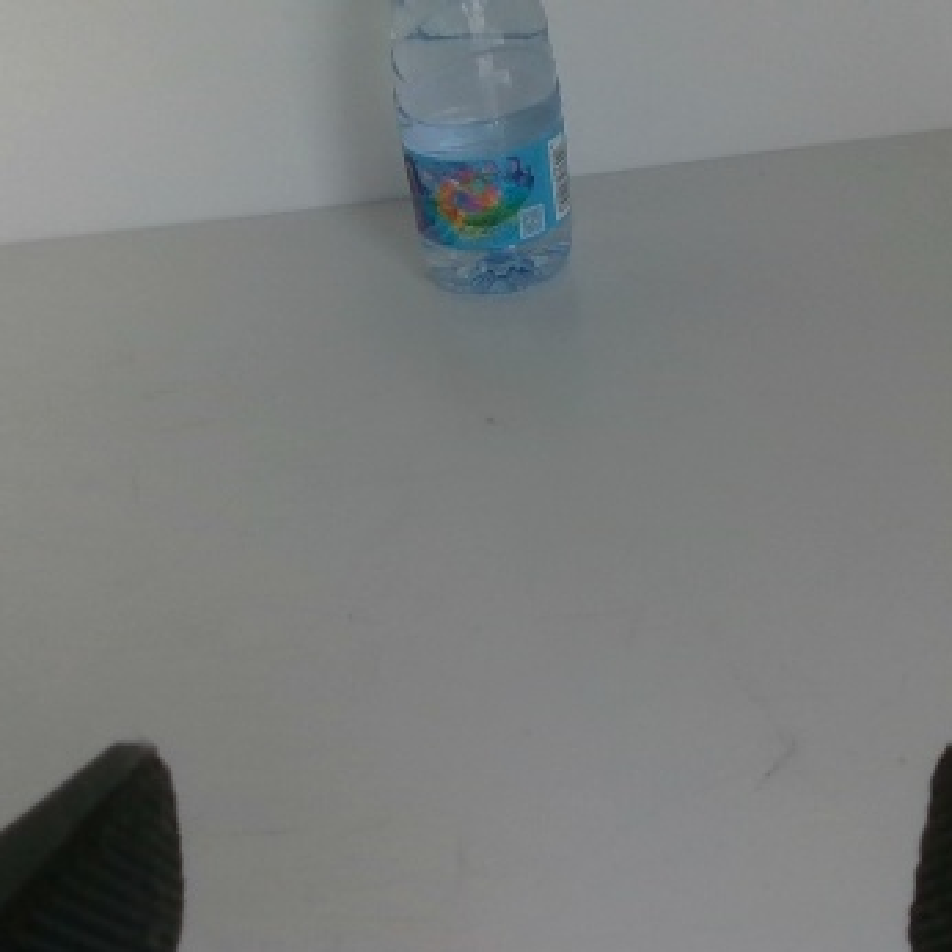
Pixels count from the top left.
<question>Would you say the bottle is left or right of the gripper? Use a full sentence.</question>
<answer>Aligning the TCP with the bottle requires a shift to the left.</answer>
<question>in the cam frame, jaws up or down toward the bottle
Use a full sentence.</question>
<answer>To line up on the bottle, the camera view shows the gripper should go up.</answer>
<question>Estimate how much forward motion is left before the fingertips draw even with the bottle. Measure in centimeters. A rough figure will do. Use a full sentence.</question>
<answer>Depth-wise, along the approach, the bottle lies in front of the fingers by 40 cm.</answer>
